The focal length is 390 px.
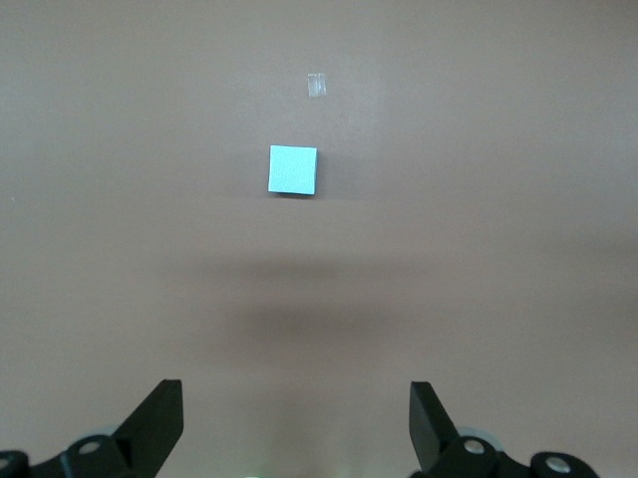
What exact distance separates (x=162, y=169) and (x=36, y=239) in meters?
0.228

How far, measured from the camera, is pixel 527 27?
1.719 ft

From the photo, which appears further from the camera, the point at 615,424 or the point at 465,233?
the point at 615,424

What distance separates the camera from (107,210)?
1.886 ft

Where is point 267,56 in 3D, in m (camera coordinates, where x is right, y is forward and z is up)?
(-0.075, 0.533, 0.260)

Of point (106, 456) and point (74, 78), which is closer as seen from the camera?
point (106, 456)

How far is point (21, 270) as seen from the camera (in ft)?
1.947

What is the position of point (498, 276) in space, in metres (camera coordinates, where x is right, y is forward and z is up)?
(0.273, 0.593, -0.051)

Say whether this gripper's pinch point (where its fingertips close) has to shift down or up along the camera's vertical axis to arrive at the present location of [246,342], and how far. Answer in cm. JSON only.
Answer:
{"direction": "down", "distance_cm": 9.5}

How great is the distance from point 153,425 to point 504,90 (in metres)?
0.589

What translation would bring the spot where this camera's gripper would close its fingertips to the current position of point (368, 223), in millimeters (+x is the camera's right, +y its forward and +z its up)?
(79, 414, 92)

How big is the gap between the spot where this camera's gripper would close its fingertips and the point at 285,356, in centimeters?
47.4

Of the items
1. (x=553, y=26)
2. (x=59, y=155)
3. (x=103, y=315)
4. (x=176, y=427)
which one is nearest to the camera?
(x=176, y=427)

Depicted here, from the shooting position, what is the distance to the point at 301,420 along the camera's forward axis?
2.108 ft

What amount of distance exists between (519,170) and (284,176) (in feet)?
1.126

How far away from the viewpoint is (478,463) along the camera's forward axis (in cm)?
9.8

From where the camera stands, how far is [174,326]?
61.1cm

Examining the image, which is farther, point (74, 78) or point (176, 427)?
point (74, 78)

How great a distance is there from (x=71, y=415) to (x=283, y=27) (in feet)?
2.299

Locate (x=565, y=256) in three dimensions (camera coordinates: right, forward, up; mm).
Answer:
(373, 587, -20)

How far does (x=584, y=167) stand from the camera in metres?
0.561

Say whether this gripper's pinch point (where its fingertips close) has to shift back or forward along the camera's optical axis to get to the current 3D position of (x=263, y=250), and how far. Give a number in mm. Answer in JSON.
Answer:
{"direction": "forward", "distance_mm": 423}

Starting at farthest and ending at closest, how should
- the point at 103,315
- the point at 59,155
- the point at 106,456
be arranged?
the point at 103,315
the point at 59,155
the point at 106,456

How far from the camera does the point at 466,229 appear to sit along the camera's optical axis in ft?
1.901

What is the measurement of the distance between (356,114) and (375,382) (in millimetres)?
421

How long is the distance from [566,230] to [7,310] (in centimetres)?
87.7

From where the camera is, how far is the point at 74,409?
0.639 metres
